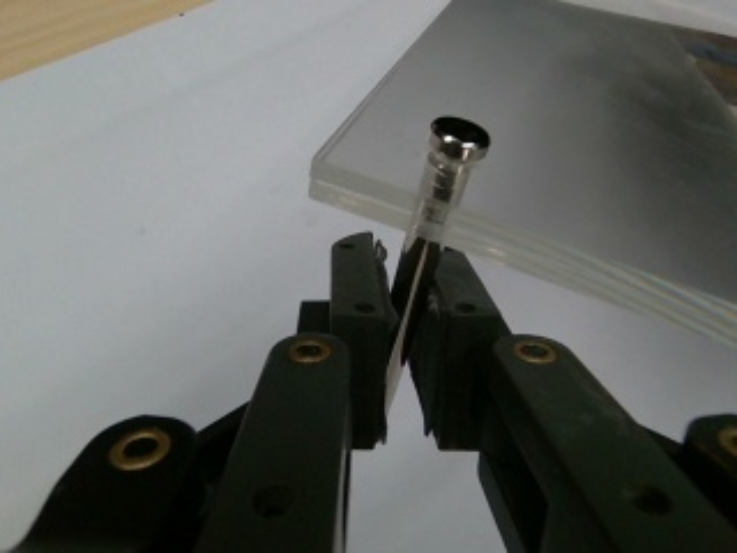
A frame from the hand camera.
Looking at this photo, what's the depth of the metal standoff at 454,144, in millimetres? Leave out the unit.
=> 82
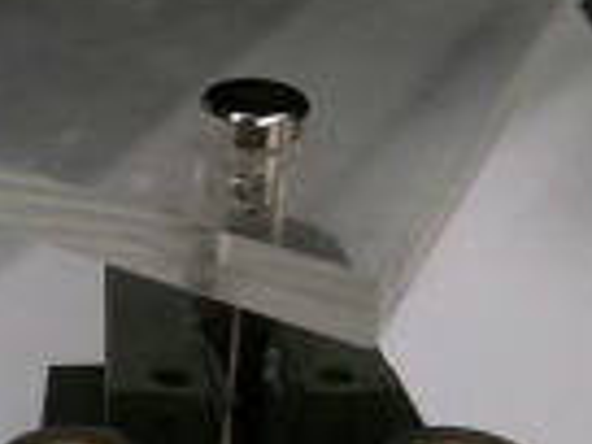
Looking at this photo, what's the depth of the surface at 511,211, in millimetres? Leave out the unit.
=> 242
